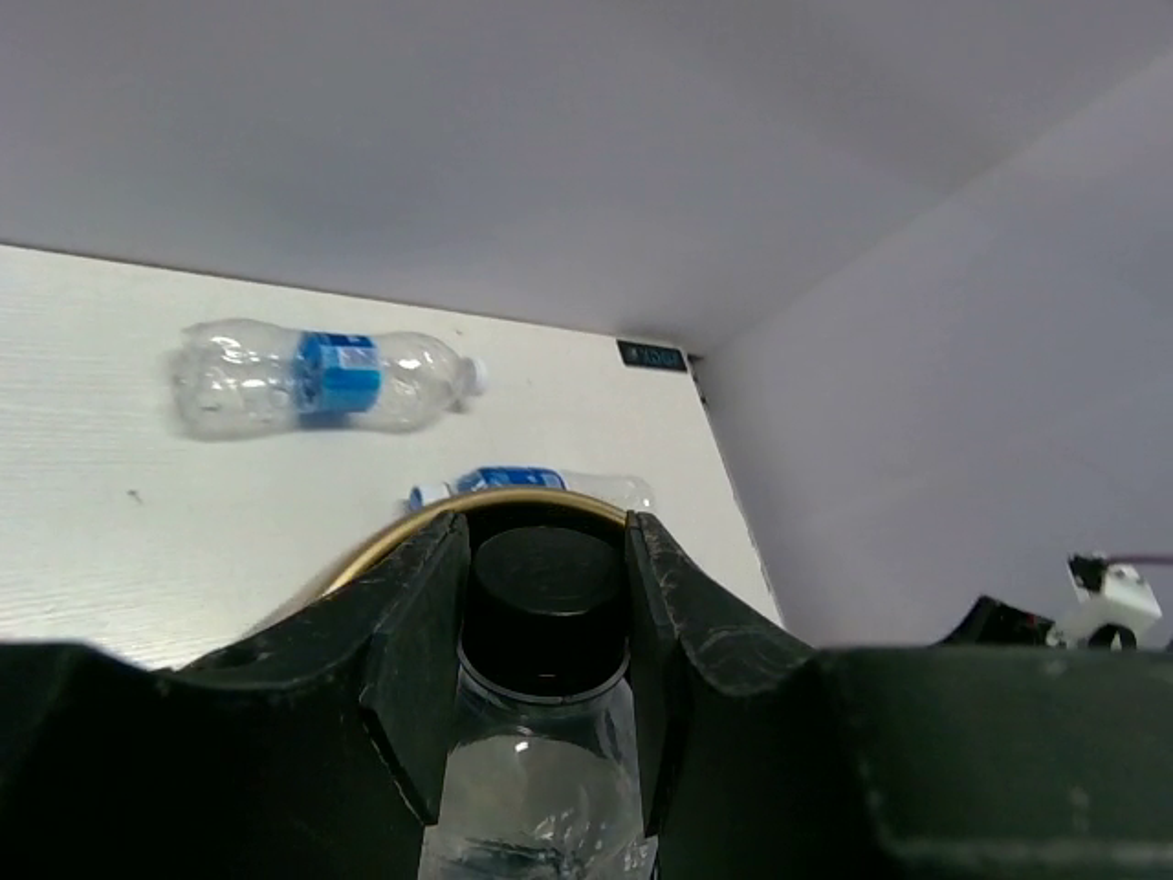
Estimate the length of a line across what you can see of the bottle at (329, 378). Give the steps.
Real span ~ 22.2 cm
Opposite edges: (173, 378), (484, 378)
Span in pixels = 484 - 173 = 311 px
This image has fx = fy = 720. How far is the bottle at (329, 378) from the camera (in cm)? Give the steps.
Depth = focal length * real span / span in pixels = 720 * 22.2 / 311 = 51.4 cm
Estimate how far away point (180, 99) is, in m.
0.386
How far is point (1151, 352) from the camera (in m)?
0.587
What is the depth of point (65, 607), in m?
0.385
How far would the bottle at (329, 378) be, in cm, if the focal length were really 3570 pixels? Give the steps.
Depth = focal length * real span / span in pixels = 3570 * 22.2 / 311 = 254.8 cm
